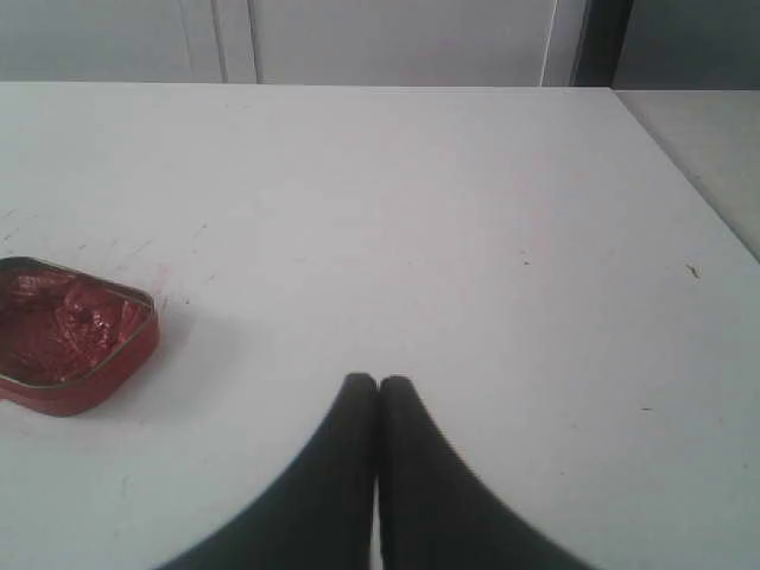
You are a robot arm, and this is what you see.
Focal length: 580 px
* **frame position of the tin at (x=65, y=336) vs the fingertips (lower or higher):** higher
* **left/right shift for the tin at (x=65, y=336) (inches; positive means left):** 5
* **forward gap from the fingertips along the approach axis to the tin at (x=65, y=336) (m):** 0.10
